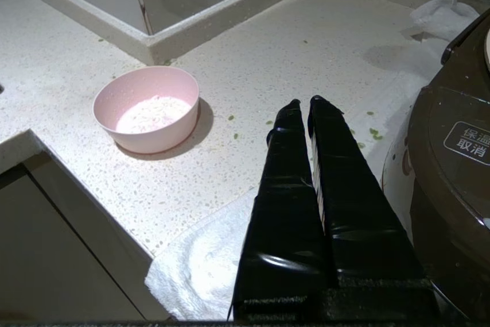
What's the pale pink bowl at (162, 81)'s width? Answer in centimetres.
12.3 centimetres
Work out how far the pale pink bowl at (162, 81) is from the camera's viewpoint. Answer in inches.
18.7 inches
